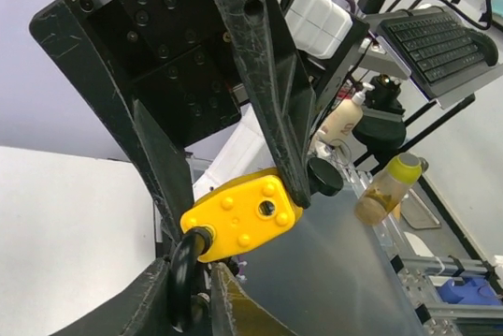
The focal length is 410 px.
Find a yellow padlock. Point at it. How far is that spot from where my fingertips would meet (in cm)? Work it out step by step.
Where the fingertips would meet: at (190, 268), depth ~ 14.9 cm
Yellow padlock: at (249, 211), depth ~ 15.6 cm
Ahead = object depth - fingertip depth = 15.6 - 14.9 = 0.7 cm
Right of the fingertips ~ 2.2 cm
Down from the fingertips ~ -2.1 cm
Total distance = sqrt(ahead**2 + right**2 + down**2) = sqrt(0.7**2 + 2.2**2 + (-2.1)**2) = 3.1 cm
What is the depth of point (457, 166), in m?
2.43
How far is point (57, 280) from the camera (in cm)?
61.8
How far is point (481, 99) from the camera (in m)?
2.30
